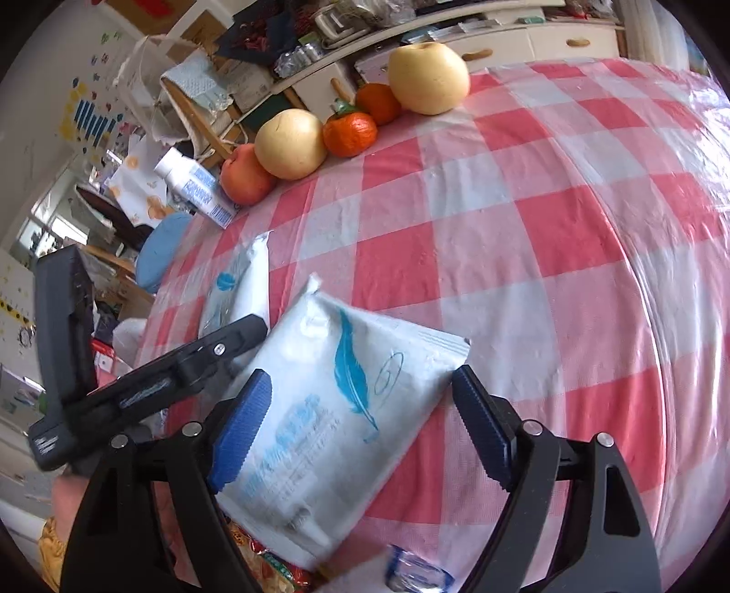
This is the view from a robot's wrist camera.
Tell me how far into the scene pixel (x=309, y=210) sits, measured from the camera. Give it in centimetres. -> 24.9 centimetres.
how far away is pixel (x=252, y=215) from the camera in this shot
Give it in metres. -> 0.313 metres.
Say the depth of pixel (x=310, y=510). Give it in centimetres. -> 9.8 centimetres.
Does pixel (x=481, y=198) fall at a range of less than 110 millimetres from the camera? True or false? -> False.
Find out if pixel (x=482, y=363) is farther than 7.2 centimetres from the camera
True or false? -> True.
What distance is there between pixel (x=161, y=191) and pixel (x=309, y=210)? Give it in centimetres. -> 133.8 centimetres.
